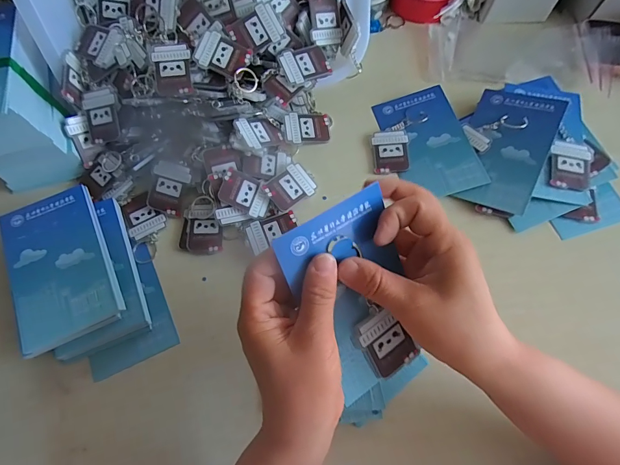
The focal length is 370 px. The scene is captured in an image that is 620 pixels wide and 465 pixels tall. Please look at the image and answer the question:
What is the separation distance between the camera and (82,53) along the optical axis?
36.1 cm

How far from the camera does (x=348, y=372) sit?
0.843 ft

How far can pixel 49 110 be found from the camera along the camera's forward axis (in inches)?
13.74

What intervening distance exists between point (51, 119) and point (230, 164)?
182mm

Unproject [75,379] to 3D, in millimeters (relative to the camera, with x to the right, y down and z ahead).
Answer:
(-205, 129, 306)

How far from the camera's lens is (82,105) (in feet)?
1.181

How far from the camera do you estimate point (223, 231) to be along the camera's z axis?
0.364m

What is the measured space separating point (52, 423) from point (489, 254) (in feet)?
1.410

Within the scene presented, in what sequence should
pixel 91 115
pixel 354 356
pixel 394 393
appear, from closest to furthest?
1. pixel 354 356
2. pixel 394 393
3. pixel 91 115

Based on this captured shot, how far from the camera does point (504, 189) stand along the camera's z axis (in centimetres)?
37.4

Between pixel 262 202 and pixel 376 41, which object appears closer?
pixel 262 202

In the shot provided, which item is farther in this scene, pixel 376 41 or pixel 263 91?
pixel 376 41

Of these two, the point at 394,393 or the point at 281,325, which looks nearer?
the point at 281,325

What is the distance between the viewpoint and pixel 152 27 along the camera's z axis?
0.363 m

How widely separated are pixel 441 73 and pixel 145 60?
1.120 ft

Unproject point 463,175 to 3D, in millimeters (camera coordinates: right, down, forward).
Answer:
(154, -58, 385)

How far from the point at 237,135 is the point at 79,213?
16.9 cm

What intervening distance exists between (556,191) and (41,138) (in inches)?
19.64

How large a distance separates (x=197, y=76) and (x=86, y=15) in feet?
0.467

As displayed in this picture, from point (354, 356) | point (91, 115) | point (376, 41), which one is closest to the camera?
point (354, 356)

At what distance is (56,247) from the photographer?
1.035 ft

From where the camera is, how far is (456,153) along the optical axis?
0.397 m

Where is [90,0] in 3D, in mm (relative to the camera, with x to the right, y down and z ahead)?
(-230, -244, 367)
